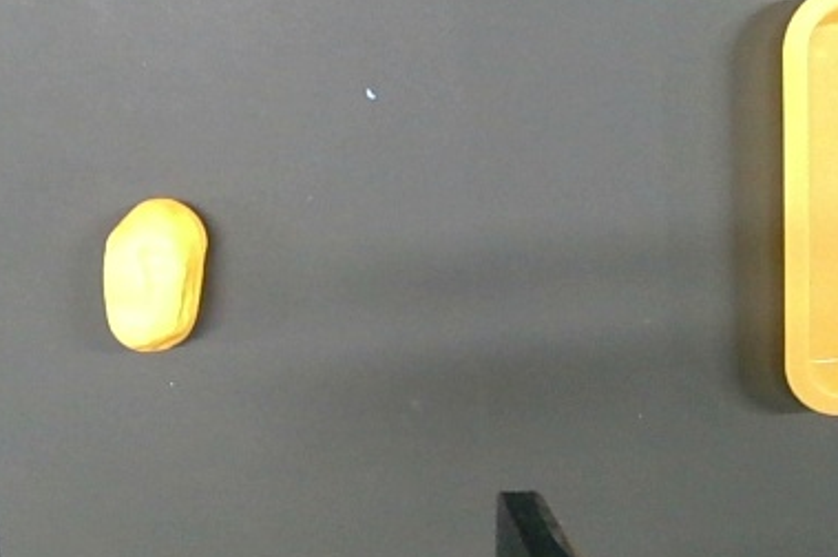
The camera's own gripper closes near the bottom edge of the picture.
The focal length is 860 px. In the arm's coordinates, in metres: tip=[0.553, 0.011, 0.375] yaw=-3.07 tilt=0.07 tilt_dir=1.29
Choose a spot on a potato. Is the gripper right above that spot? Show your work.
Potato: pixel (158, 275)
Where the gripper would land: (302, 230)
Error right in the picture ≈ -0.081 m
Error up in the picture ≈ -0.016 m
Picture right, in the arm's axes = (cos(yaw), sin(yaw)) = (cos(-3.07), sin(-3.07)) = (-0.997, -0.072)
Picture up, in the arm's axes = (-sin(yaw), cos(yaw)) = (0.072, -0.997)
Move = error right × picture right + error up × picture up = -0.081 × (-0.997, -0.072) + (-0.016) × (0.072, -0.997) = (0.080, 0.022) m
New position = tip + move = (0.553, 0.011) + (0.080, 0.022) = (0.633, 0.033) m
Length of the move = √(0.080² + 0.022²) = 0.083 m
Lined up (within 0.02 m)? 0.083 ≥ 0.02, so no
